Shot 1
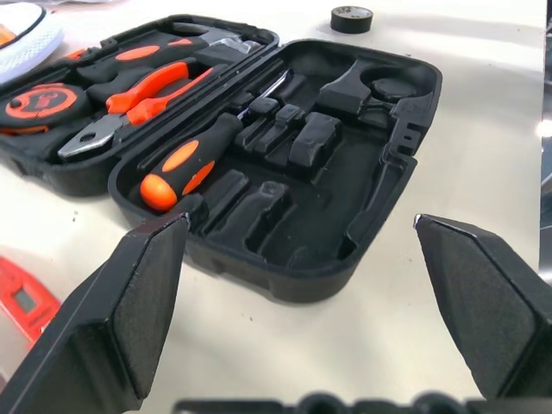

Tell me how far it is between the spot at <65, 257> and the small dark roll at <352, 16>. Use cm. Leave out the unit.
38.9
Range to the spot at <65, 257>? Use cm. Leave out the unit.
18.4
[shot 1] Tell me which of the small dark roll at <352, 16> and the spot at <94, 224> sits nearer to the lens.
spot at <94, 224>
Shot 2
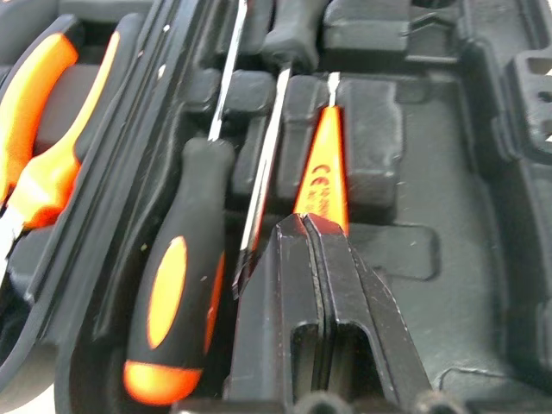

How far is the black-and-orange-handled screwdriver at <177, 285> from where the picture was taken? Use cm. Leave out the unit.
10.0
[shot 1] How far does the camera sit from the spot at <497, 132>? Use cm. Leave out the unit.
25.8
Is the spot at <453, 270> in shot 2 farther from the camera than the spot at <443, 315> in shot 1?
Yep.
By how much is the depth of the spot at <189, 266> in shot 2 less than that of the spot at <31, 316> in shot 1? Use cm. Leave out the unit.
4.4
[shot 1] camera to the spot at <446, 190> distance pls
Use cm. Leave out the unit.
21.6
